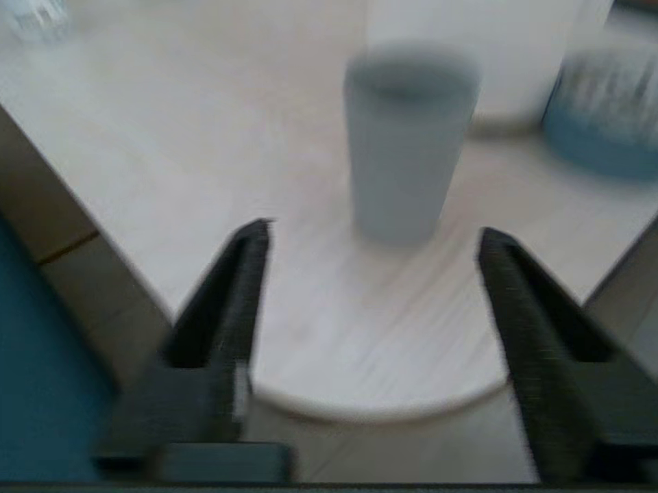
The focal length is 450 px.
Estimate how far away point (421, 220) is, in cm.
29.9
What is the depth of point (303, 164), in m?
0.385
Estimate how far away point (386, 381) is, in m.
0.242
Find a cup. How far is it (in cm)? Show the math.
Pixel: (409, 83)
Edges: (349, 145), (461, 145)
Apparent size = 461 − 349 = 112 px
Real size ≈ 6.5 cm
Distance = focal length × real size / apparent size = 450 × 6.5 / 112 = 26.1 cm
